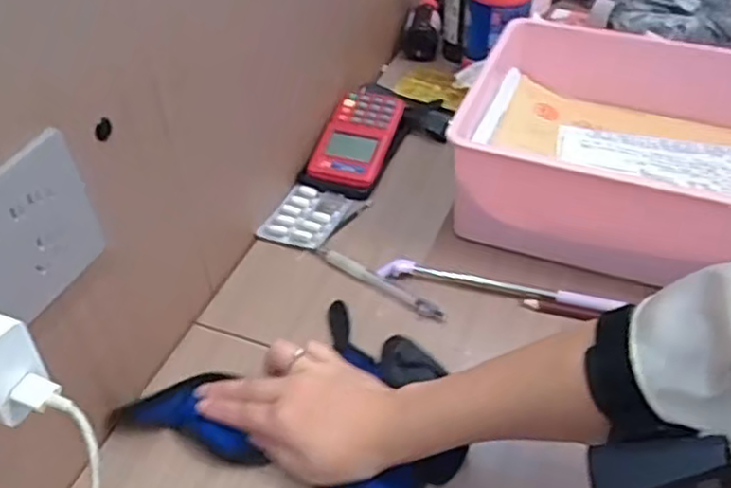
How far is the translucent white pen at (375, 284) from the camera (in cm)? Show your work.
Opposite edges: (318, 251), (444, 319)
Real size parallel to the image plane ~ 12.5 cm
Apparent size = sqrt((444 - 318)**2 + (319 - 251)**2) = 143 px
Focal length ~ 700 px
Distance from the camera = focal length * real size / apparent size = 700 * 12.5 / 143 = 61.2 cm
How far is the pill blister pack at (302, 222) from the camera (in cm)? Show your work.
Opposite edges: (255, 236), (362, 204)
Real size parallel to the image plane ~ 10.7 cm
Apparent size = sqrt((362 - 255)**2 + (236 - 204)**2) = 112 px
Distance from the camera = focal length * real size / apparent size = 700 * 10.7 / 112 = 66.9 cm
